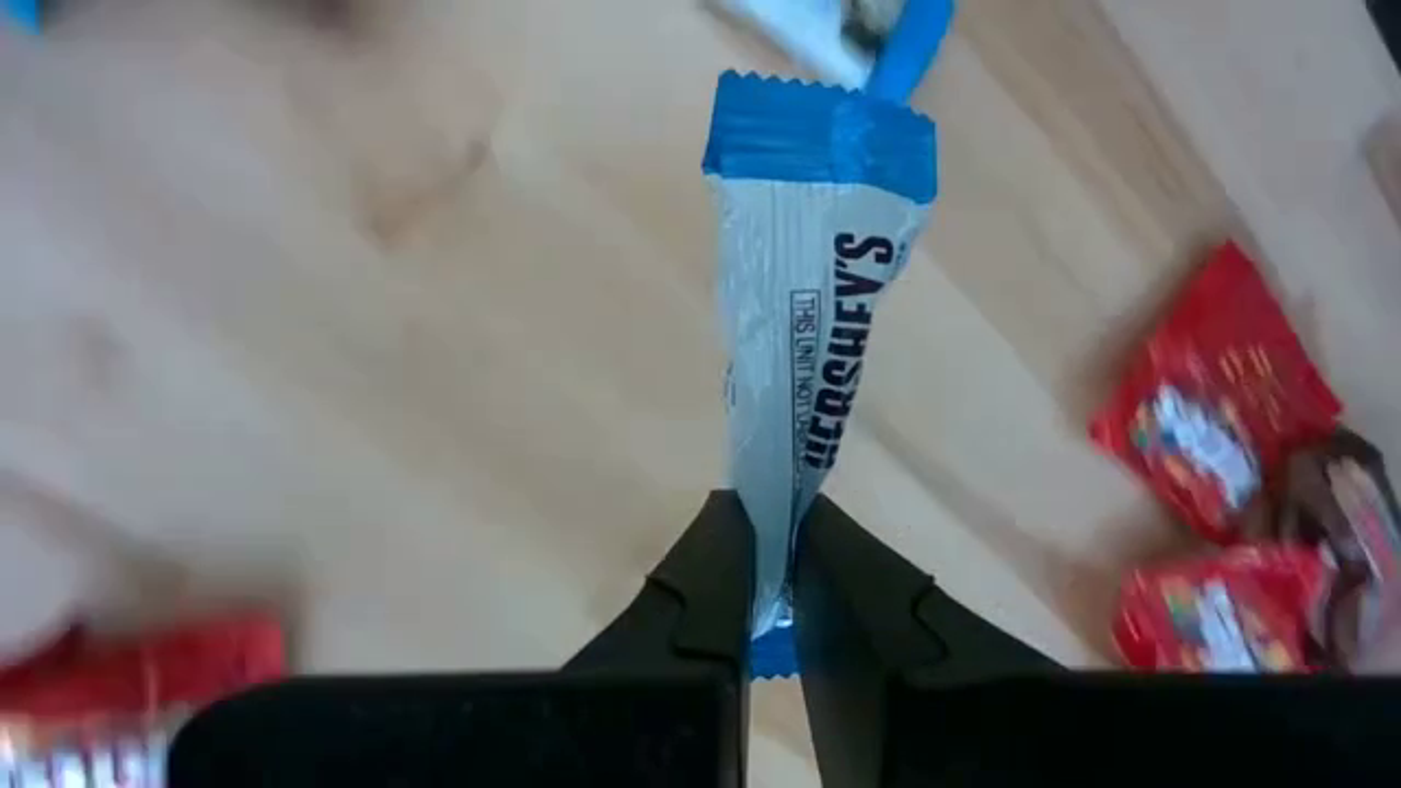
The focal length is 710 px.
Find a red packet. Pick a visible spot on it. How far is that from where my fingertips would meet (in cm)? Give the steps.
Where the fingertips would meet: at (772, 524), depth ≈ 11.0 cm
Red packet: at (1222, 397), depth ≈ 21.1 cm
Forward = object depth - fingertip depth = 21.1 - 11.0 = 10.1 cm
Right of the fingertips ≈ 14.5 cm
Down from the fingertips ≈ -2.0 cm
Distance = sqrt(forward^2 + right^2 + down^2) = sqrt(10.1^2 + 14.5^2 + (-2.0)^2) = 17.8 cm
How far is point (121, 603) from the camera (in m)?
0.17
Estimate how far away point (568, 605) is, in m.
0.19
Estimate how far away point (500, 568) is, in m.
0.18
